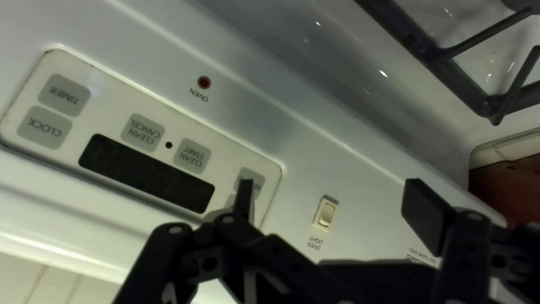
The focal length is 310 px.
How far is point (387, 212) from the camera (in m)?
0.25
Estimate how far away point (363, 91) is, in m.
0.34
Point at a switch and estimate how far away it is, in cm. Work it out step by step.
Position in the image: (327, 208)
Opposite edges: (320, 228), (329, 200)
Size in pixels = √((329 − 320)² + (228 − 200)²) = 29 px
Real size ≈ 2.0 cm
Distance = focal length × real size ÷ size in pixels = 310 × 2.0 ÷ 29 = 21.4 cm
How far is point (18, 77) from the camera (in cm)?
14.3
